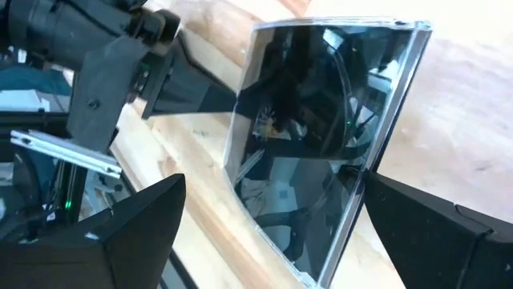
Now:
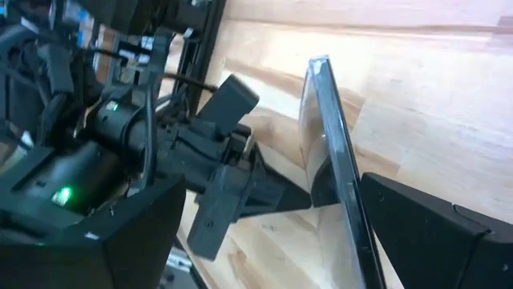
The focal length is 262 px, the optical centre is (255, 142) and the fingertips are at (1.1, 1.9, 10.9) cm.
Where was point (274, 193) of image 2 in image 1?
[196, 89]
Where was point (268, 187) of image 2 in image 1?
[189, 81]
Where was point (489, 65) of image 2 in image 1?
out of view
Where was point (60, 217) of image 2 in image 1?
out of view
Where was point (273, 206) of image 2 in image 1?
[196, 105]
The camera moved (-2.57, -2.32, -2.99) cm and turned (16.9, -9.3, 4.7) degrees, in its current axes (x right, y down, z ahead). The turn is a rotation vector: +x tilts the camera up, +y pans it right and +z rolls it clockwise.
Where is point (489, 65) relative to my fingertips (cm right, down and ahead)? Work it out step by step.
Match in image 1: out of view, so can't triangulate
Depth ≈ 16.1 cm
Right of the camera ≈ 14.6 cm
Down from the camera ≈ -4.8 cm
Offset = (right, down, depth) - fingertips = (14.6, -4.8, 16.1) - (1.1, 1.9, 10.9) = (13.5, -6.7, 5.2) cm
Would the fingertips close on that exact spot? no
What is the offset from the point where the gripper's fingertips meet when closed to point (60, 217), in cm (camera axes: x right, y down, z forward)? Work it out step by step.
Match in image 1: out of view, so can't triangulate
Depth ≈ 14.6 cm
Right of the camera = (x - centre x) × depth / focal length = (60 - 255) × 14.6 / 262 = -10.9 cm
Down from the camera = (y - centre y) × depth / focal length = (217 - 142) × 14.6 / 262 = 4.2 cm
Offset = (right, down, depth) - fingertips = (-10.9, 4.2, 14.6) - (1.1, 1.9, 10.9) = (-12.0, 2.3, 3.7) cm
Would the fingertips close on that exact spot? no
